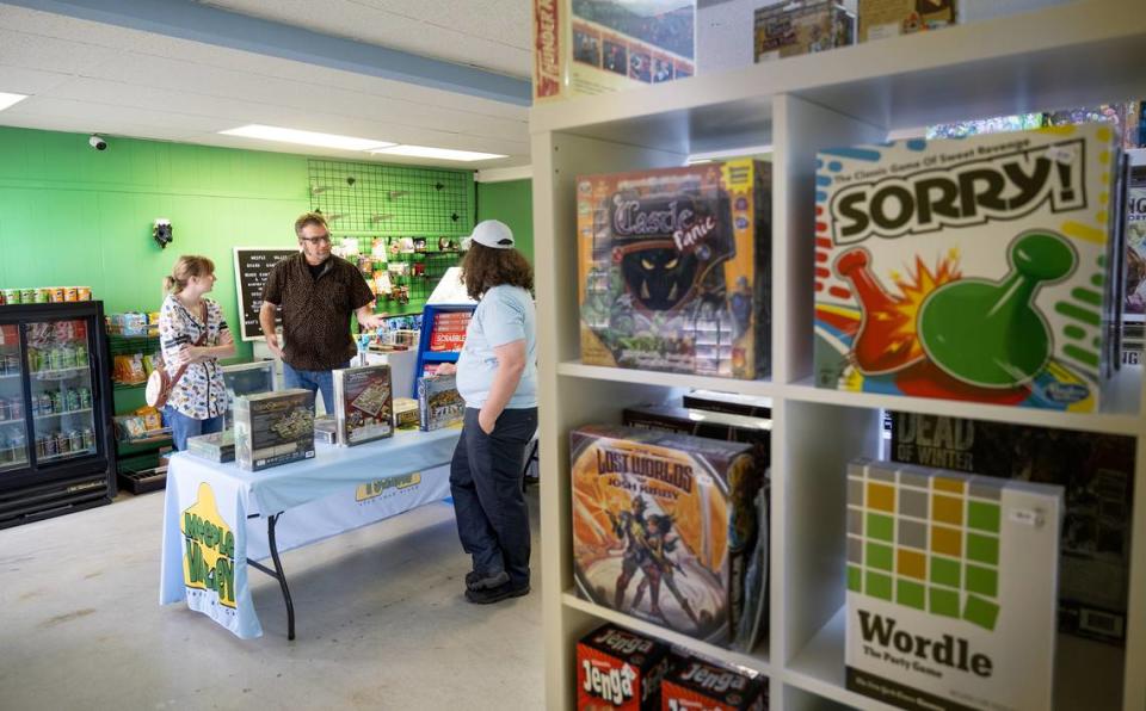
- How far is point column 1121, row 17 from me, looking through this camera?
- 183 cm.
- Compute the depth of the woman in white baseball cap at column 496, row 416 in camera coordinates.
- 389 cm.
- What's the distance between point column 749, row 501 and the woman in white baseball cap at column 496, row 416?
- 182 cm.
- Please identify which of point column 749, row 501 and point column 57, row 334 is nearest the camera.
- Point column 749, row 501.
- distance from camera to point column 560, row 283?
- 235 cm.
